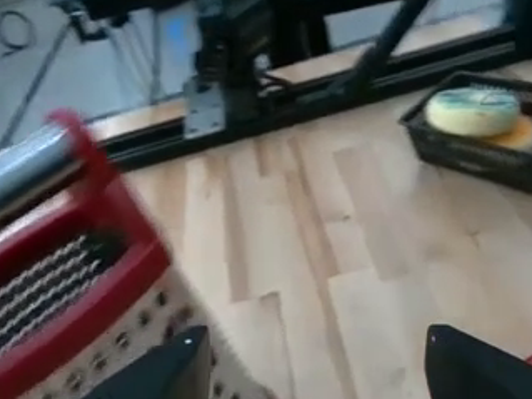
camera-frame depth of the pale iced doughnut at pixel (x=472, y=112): 480 mm
